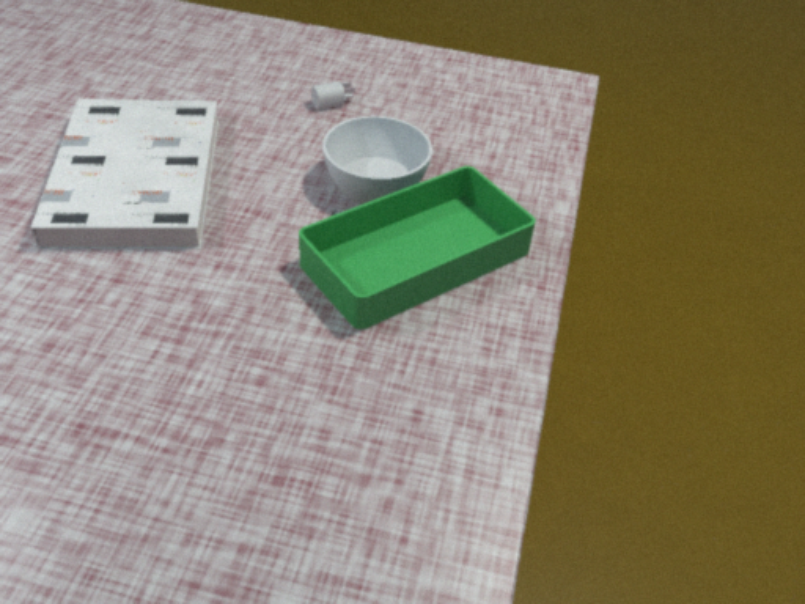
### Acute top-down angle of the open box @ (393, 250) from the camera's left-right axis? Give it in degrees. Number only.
35

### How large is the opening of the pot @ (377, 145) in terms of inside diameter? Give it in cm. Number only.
10.9

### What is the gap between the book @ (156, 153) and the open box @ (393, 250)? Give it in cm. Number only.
9.9

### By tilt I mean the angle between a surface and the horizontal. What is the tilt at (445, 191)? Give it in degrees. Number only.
90

